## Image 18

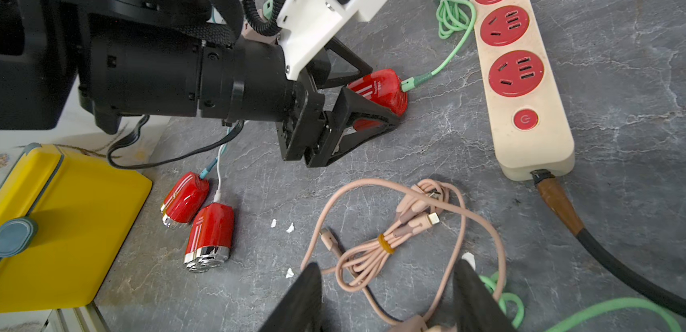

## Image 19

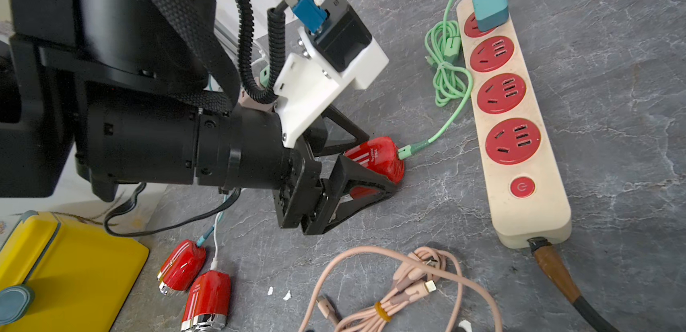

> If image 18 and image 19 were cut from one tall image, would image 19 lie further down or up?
Up
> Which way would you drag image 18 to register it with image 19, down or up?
Down
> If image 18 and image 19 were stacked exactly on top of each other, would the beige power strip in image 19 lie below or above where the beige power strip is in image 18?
Below
